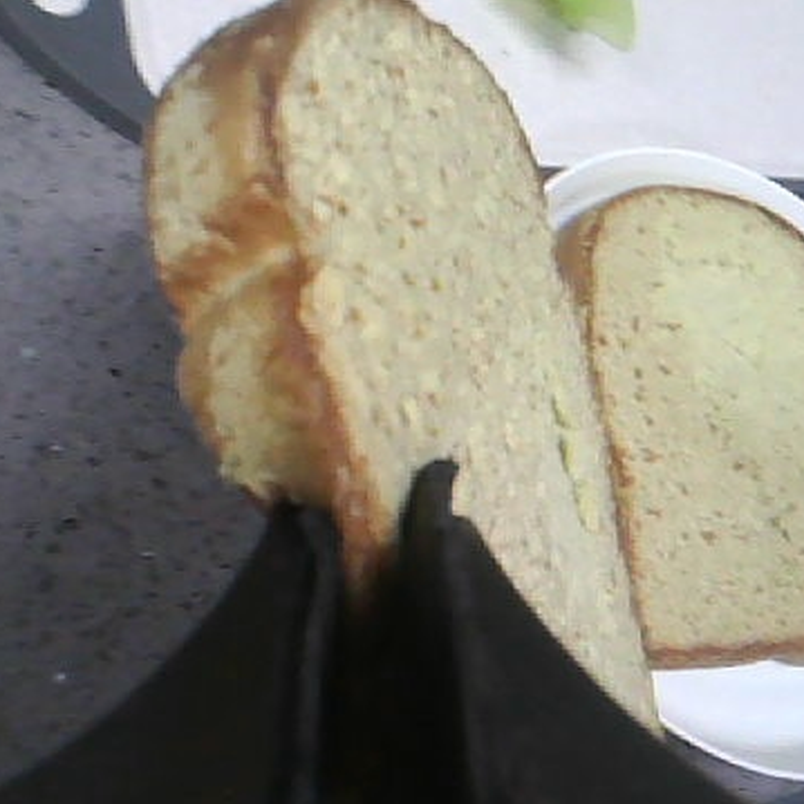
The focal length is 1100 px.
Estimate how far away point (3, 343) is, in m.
0.254
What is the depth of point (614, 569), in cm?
17.3
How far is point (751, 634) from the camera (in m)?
0.289
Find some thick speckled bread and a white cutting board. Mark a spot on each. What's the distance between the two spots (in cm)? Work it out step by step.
Thick speckled bread: pixel (771, 543), depth ≈ 30.3 cm
White cutting board: pixel (751, 68), depth ≈ 40.5 cm
Offset in the image plane ≈ 15.8 cm
Depth offset = 40.5 - 30.3 = 10.2 cm
Total distance = √(offset in the image plane² + depth offset²) = √(15.8² + 10.2²) = 18.8 cm
